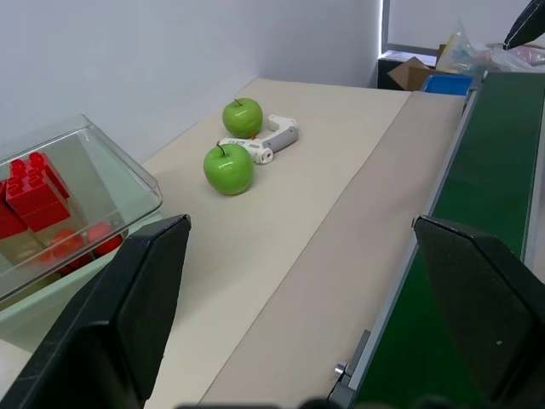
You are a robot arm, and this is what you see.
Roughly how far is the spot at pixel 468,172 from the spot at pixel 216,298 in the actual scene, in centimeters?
29.7 centimeters.
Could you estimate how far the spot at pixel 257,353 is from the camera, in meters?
0.306 meters.
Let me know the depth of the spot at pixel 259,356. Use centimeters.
30.4 centimeters.
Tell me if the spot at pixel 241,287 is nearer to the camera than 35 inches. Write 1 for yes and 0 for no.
1
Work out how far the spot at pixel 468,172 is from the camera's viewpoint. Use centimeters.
34.7 centimeters.
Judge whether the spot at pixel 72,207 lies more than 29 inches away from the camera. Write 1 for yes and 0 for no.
0
